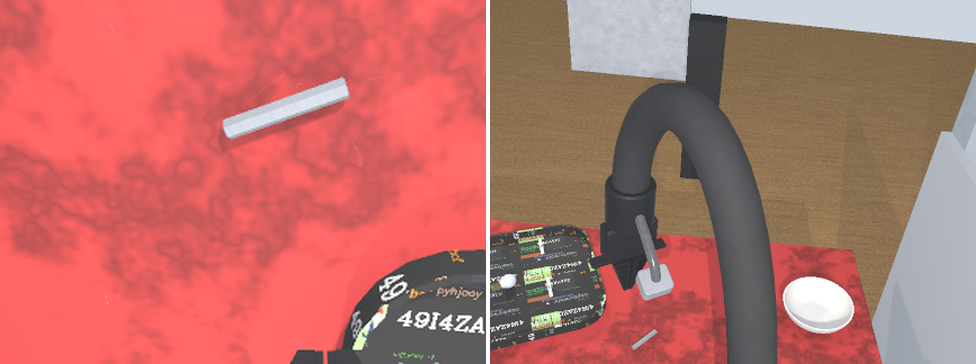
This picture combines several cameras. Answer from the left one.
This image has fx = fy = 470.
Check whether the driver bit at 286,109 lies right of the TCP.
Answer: No.
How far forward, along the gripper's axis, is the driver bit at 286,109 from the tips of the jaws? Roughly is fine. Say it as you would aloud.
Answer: Eight centimetres.
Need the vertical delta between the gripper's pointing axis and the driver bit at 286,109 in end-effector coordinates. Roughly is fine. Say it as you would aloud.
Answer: Up: five centimetres.
